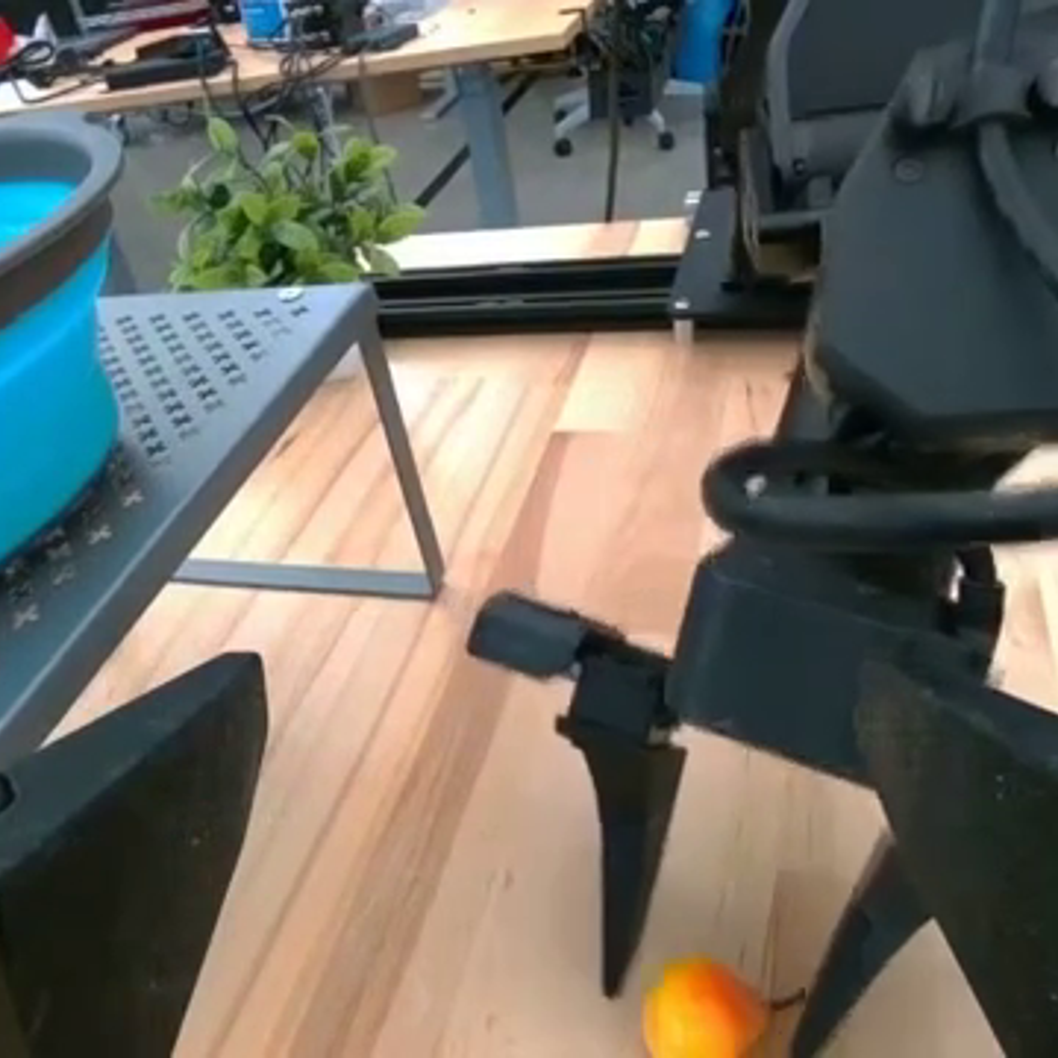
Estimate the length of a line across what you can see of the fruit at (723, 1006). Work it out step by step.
Real size ≈ 3.8 cm
Endpoints: (642, 1006), (777, 1006)
Apparent size = 777 - 642 = 135 px
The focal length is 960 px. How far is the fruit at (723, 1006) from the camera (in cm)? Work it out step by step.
Depth = focal length * real size / apparent size = 960 * 3.8 / 135 = 27.0 cm
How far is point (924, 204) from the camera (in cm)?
17.6
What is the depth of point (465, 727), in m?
0.378
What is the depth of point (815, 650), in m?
0.190
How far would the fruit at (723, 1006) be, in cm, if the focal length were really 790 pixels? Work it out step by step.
Depth = focal length * real size / apparent size = 790 * 3.8 / 135 = 22.2 cm
